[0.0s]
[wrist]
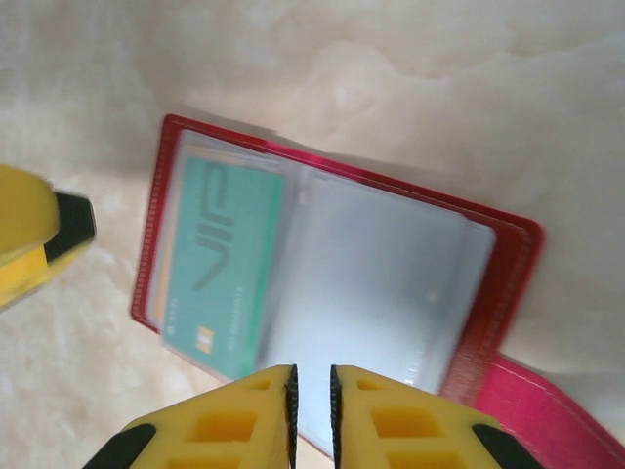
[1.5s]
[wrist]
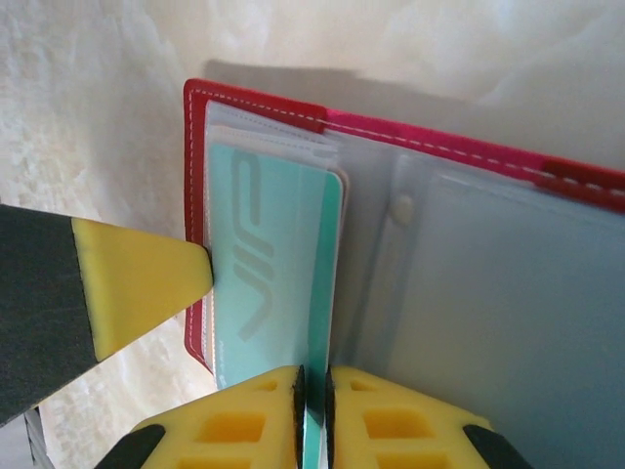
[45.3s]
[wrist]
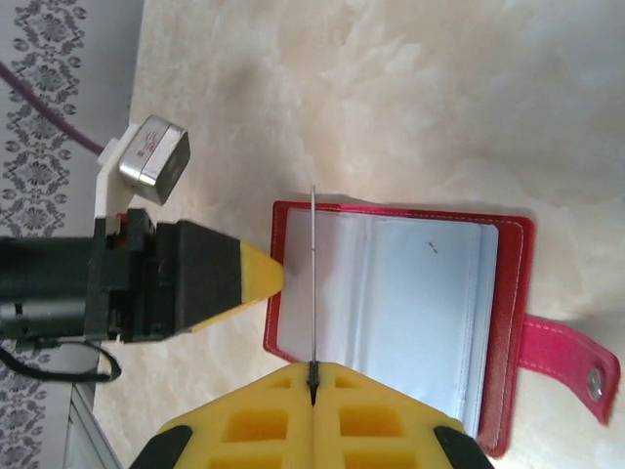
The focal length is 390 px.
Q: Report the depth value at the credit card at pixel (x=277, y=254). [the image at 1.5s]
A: Depth: 3.9 in.
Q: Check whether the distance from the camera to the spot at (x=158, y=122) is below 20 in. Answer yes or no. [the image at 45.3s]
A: yes
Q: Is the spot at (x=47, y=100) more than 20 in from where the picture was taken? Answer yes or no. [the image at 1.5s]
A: no
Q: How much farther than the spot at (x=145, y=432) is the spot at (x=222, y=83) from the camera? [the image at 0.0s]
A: Estimated 4.2 in.
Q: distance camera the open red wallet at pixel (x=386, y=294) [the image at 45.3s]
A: 7.7 in.
